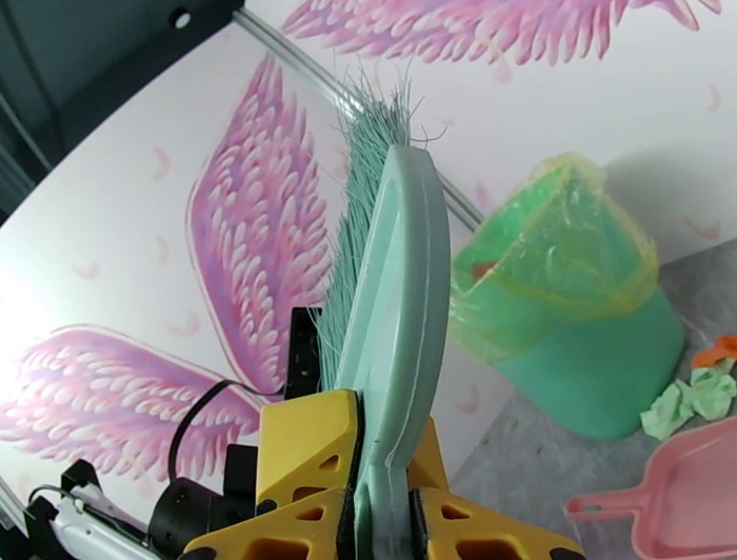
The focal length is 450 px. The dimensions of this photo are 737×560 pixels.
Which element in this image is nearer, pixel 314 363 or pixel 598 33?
pixel 314 363

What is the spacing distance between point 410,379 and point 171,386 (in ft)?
2.267

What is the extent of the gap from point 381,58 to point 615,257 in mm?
538

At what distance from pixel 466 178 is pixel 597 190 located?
17.55 inches

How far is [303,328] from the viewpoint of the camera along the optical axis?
8.72 inches

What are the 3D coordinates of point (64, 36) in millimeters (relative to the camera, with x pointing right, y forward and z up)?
(-1870, 1857, 1487)

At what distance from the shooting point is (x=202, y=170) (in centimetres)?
75.3

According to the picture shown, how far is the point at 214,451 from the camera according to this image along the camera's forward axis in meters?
0.659

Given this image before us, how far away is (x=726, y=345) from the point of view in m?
0.339

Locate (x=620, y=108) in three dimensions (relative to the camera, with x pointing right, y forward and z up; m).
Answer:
(0.326, 0.475, 0.223)

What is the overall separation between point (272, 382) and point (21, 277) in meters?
0.512

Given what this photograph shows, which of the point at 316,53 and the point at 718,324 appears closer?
the point at 718,324

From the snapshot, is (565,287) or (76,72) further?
(76,72)

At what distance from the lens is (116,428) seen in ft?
2.029

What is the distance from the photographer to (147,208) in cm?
70.9

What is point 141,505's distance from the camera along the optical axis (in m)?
0.600

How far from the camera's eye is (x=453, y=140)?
2.467ft

